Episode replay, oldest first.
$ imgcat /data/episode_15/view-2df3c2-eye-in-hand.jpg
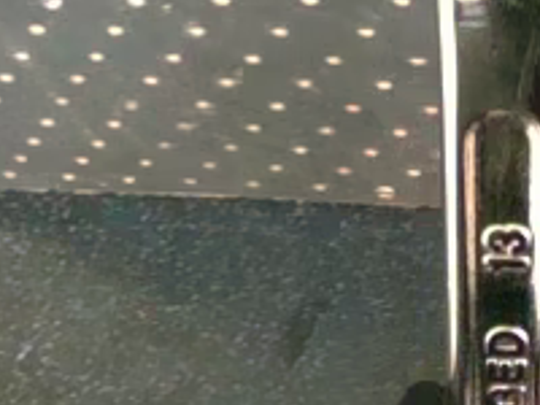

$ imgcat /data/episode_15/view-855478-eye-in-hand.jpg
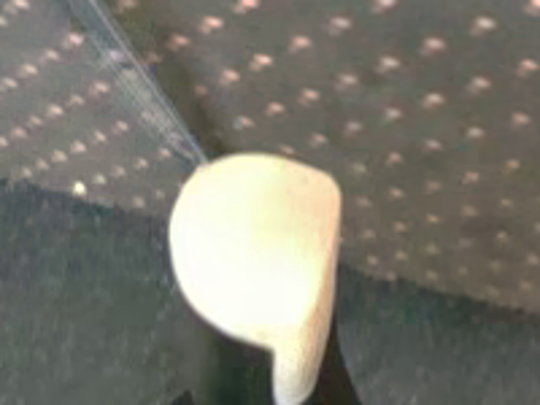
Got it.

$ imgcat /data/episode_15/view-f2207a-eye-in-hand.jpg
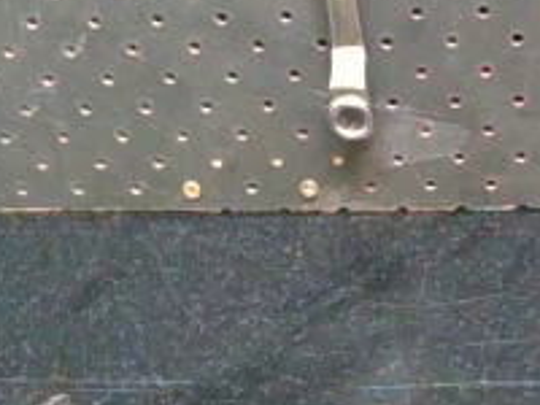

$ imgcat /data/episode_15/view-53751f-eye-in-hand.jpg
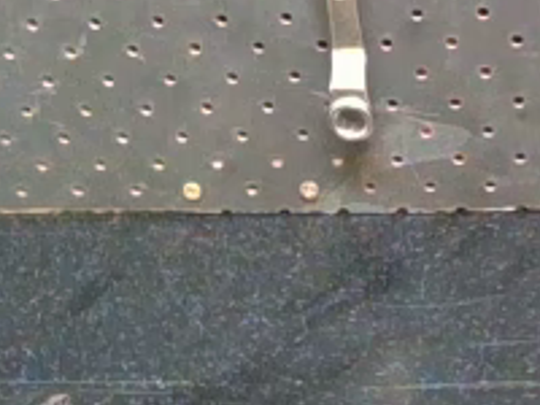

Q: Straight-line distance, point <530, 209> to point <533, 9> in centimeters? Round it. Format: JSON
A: {"value_cm": 9}
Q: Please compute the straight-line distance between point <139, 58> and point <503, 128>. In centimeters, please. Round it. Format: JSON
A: {"value_cm": 15}
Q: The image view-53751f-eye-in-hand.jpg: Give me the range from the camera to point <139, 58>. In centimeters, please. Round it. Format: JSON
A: {"value_cm": 37}
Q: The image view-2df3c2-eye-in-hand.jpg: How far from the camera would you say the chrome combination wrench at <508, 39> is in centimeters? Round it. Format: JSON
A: {"value_cm": 7}
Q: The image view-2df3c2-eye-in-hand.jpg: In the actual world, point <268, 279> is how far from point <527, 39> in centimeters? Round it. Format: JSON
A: {"value_cm": 28}
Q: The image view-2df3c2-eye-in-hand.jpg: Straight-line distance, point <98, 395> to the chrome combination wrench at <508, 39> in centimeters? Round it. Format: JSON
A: {"value_cm": 30}
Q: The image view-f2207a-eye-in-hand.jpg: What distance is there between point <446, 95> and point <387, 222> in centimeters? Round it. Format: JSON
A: {"value_cm": 6}
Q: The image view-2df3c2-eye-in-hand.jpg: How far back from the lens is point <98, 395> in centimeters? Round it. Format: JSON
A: {"value_cm": 35}
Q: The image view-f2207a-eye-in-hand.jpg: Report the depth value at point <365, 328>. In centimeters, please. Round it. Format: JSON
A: {"value_cm": 33}
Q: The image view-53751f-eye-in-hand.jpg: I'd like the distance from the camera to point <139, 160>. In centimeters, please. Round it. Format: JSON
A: {"value_cm": 40}
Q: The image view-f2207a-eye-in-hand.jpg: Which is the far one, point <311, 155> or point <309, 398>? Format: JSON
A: {"value": "point <311, 155>"}
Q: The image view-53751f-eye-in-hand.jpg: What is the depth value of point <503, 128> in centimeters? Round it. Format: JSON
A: {"value_cm": 35}
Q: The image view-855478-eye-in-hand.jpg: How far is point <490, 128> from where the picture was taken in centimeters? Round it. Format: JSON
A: {"value_cm": 25}
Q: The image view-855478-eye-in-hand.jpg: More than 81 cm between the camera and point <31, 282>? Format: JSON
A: {"value": false}
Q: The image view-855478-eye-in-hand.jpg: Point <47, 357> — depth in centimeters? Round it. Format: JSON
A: {"value_cm": 39}
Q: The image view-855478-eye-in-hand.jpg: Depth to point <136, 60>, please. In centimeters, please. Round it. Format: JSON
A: {"value_cm": 29}
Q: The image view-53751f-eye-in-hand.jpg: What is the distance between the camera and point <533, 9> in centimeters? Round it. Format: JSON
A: {"value_cm": 32}
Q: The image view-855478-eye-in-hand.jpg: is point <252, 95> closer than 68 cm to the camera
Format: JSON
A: {"value": true}
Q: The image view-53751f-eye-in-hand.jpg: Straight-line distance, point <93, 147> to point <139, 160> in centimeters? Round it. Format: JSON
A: {"value_cm": 2}
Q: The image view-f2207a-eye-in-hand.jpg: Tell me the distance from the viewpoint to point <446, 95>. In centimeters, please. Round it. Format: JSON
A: {"value_cm": 35}
